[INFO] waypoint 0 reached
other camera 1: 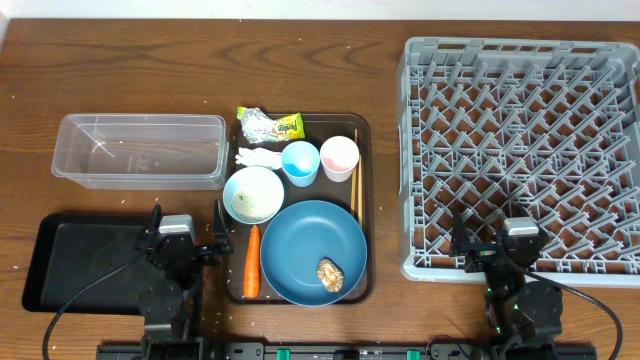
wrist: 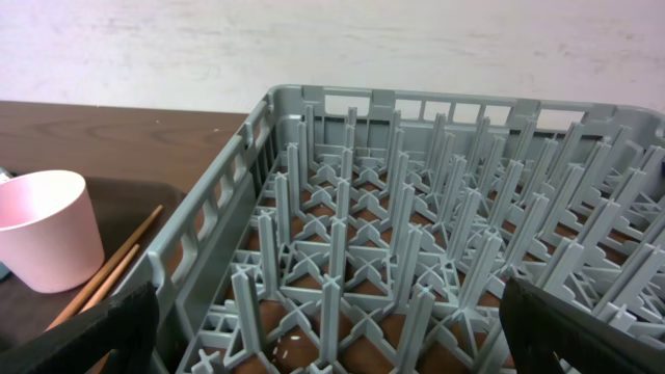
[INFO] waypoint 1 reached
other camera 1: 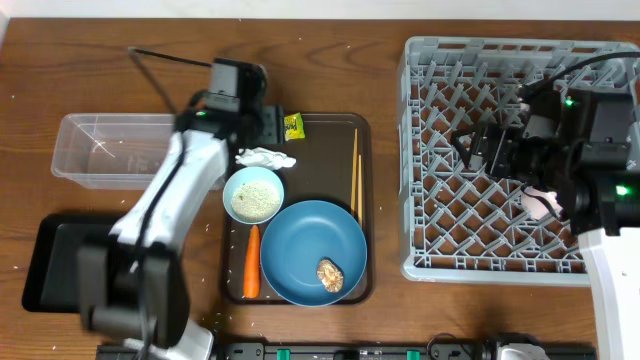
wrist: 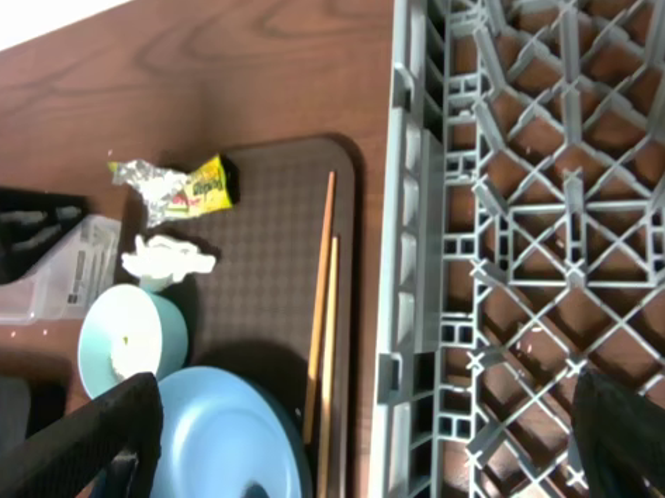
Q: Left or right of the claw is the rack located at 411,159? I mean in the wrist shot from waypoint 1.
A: Right.
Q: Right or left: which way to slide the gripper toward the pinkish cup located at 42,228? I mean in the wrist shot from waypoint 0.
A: Left.
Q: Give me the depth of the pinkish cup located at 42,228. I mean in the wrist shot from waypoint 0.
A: 24.0 cm.
